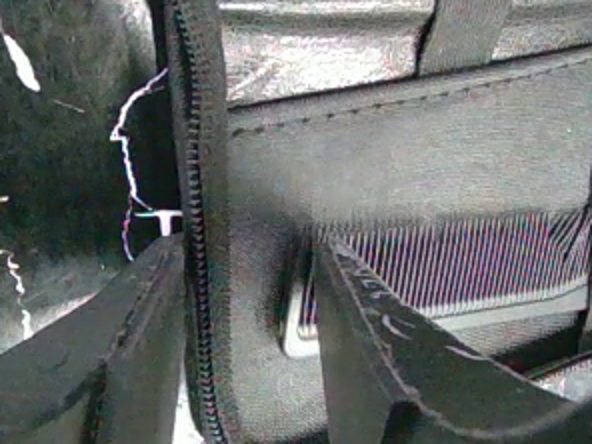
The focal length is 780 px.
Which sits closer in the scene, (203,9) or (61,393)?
(61,393)

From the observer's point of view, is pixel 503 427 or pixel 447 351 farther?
pixel 447 351

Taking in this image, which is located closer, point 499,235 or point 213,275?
point 213,275

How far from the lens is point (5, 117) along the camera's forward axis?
127mm

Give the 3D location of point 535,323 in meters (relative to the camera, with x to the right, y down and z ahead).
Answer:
(0.057, 0.024, 0.193)

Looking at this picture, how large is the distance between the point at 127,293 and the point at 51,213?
3.8 cm

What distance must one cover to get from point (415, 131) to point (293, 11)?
38 millimetres

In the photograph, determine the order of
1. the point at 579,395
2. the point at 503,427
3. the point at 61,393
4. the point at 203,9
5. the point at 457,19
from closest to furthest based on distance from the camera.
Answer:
the point at 503,427 < the point at 61,393 < the point at 203,9 < the point at 457,19 < the point at 579,395

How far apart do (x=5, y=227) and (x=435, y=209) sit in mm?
87

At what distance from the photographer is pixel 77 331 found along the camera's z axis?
9.4 cm

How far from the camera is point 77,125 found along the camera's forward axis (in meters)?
0.133

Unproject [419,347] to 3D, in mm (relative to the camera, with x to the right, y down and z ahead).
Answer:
(14, 14, 94)

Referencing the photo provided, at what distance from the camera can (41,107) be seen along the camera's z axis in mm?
129

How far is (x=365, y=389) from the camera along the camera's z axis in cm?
8.0

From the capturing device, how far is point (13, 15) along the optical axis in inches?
4.77

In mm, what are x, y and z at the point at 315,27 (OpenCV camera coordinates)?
(3, -35, 138)

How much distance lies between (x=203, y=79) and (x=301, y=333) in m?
0.049

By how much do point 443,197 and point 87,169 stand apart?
7.4 cm

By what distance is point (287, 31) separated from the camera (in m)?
0.136

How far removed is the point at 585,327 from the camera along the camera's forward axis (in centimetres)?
20.0

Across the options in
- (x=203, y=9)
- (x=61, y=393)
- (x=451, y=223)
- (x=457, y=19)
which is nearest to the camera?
(x=61, y=393)

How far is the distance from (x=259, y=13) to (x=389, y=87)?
0.032 meters

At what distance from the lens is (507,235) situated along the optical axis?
17.7 centimetres
